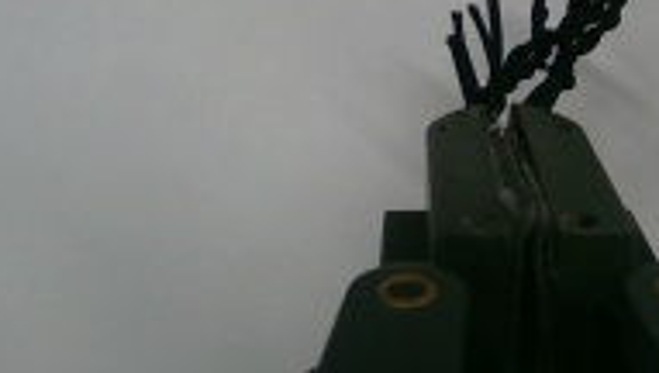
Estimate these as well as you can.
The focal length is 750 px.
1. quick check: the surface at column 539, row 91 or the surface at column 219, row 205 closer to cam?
the surface at column 539, row 91
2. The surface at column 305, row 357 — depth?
0.144 m
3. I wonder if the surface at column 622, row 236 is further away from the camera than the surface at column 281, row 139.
no
